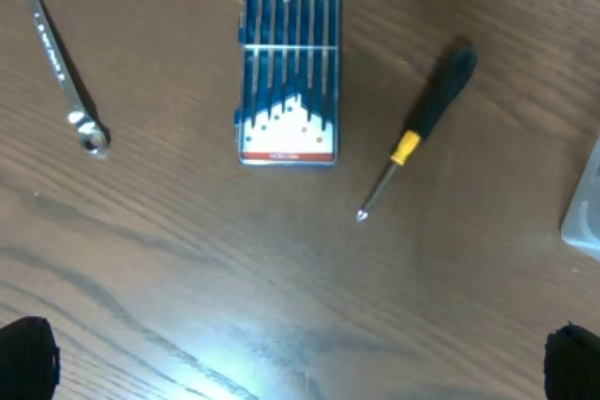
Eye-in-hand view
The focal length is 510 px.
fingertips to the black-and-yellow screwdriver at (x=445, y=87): 31.2 centimetres
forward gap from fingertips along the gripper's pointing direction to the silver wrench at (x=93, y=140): 26.9 centimetres
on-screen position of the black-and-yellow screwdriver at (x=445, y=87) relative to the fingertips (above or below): above
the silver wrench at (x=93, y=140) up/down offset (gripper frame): 7.0 centimetres down
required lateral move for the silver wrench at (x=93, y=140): left
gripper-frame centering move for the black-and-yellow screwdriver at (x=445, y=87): 10.6 centimetres right, 3.7 centimetres down
